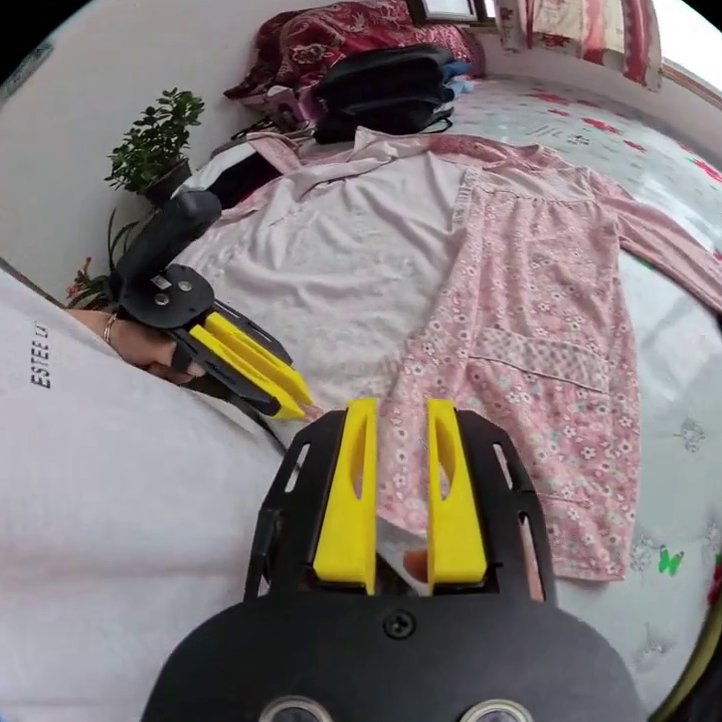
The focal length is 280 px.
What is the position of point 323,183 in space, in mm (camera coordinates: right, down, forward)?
(-91, -408, 579)

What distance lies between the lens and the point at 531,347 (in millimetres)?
254

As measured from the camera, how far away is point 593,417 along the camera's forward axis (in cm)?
20.2

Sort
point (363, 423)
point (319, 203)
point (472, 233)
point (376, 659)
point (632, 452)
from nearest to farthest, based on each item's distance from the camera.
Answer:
point (376, 659), point (363, 423), point (632, 452), point (472, 233), point (319, 203)

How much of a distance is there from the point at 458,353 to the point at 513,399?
2.86 inches

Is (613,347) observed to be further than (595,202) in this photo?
No

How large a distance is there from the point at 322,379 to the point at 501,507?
0.870 ft

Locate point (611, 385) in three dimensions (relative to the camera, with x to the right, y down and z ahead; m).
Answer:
(0.254, 0.013, 0.211)

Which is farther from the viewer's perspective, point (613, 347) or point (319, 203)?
point (319, 203)

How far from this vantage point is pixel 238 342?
0.209m

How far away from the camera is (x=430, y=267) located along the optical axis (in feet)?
1.175

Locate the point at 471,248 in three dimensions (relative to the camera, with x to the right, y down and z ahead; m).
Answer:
(0.145, -0.157, 0.346)

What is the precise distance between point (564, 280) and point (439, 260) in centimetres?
16.8

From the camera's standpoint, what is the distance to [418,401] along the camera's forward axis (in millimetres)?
257

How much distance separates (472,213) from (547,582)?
1.571ft

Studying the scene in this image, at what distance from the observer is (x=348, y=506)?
69 mm

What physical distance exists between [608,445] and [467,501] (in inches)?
9.17

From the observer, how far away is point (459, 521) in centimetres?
6.0

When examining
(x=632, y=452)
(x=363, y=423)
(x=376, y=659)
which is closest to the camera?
(x=376, y=659)

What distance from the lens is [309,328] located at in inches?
14.18

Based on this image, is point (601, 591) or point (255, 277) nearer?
point (601, 591)

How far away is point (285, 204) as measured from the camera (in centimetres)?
58.8

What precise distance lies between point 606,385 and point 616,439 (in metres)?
0.057
